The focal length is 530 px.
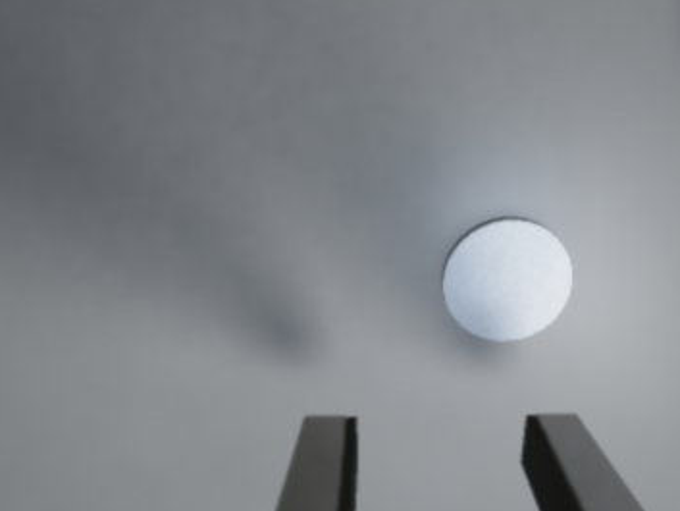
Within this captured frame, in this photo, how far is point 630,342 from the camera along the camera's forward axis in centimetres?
9.3

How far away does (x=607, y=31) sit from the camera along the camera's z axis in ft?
0.256

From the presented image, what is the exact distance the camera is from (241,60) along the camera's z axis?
0.085 m

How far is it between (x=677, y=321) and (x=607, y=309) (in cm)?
1.3

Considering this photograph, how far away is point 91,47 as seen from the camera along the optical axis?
86 millimetres

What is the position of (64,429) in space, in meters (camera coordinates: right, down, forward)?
(-0.054, 0.035, 0.110)

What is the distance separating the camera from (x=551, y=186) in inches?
3.37

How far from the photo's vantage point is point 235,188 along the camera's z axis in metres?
0.091

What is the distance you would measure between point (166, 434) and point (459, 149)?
79 millimetres

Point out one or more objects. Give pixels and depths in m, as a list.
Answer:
- coin (507, 278): 0.089 m

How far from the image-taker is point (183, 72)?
0.086 m

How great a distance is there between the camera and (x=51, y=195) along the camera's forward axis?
0.310 feet

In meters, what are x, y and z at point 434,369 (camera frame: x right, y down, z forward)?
(0.018, 0.022, 0.098)
